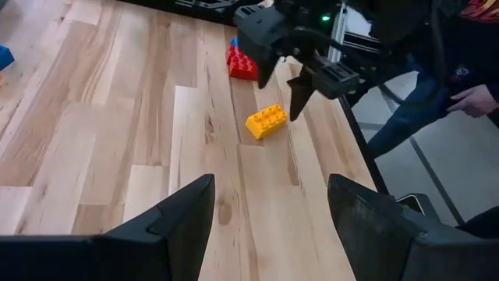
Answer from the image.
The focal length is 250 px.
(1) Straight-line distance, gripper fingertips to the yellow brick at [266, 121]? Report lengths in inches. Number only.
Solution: 11.0
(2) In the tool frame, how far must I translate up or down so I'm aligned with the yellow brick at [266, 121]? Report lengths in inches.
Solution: down 1.8
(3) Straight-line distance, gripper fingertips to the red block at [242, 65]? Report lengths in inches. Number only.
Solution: 14.5
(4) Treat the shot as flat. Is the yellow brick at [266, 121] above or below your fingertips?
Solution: above
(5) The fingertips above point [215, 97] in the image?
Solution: no
